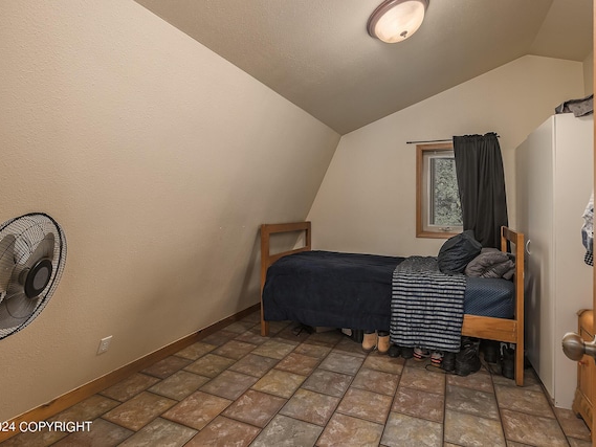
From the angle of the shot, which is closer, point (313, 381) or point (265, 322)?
point (313, 381)

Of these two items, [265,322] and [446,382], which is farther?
[265,322]

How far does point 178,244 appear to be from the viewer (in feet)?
7.27

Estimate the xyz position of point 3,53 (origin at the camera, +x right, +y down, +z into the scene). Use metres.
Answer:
(-0.91, -0.52, 1.07)

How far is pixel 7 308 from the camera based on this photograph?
135 centimetres

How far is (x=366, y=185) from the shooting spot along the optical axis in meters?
3.76

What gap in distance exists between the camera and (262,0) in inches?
56.5

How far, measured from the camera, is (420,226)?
139 inches

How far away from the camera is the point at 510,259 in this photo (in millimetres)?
2476

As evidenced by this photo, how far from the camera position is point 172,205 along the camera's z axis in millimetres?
1983

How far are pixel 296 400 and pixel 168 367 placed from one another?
104cm

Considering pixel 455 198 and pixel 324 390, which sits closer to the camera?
pixel 324 390

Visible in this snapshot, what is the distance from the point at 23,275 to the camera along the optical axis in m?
1.35

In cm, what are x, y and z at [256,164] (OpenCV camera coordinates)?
(-31, -44, 252)

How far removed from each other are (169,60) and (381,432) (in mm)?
2066

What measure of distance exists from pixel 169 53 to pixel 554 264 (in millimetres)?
2277

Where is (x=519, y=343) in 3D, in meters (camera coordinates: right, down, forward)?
(1.44, 0.79, 2.11)

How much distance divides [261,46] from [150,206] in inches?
40.8

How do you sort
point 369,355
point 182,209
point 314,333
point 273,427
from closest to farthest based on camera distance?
point 273,427
point 182,209
point 369,355
point 314,333

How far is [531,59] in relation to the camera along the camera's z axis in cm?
309

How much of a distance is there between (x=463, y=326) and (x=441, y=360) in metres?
0.34

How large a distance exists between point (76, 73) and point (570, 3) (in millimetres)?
2868

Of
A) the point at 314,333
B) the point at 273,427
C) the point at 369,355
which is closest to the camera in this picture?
the point at 273,427
